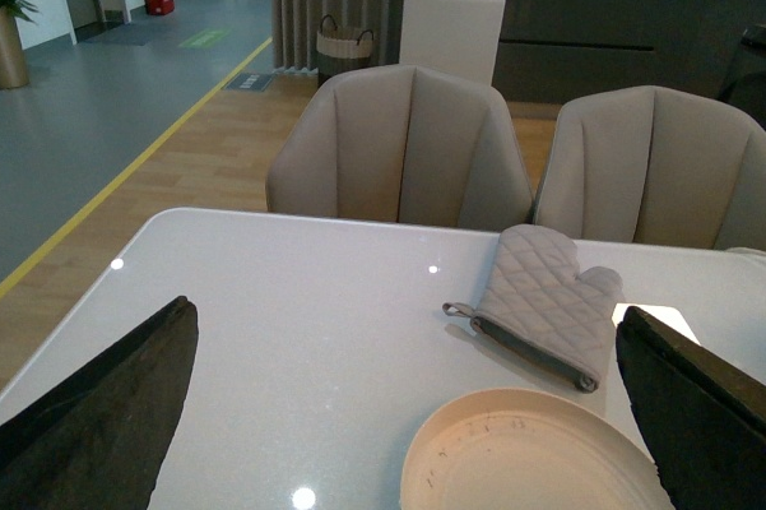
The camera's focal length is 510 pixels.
Which horizontal and vertical shift centers the end effector on the empty cream plate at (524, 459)? Answer: right: 13.5 cm, down: 33.2 cm
How far should the end effector advance along its axis to be level with the empty cream plate? Answer: 19.2 cm
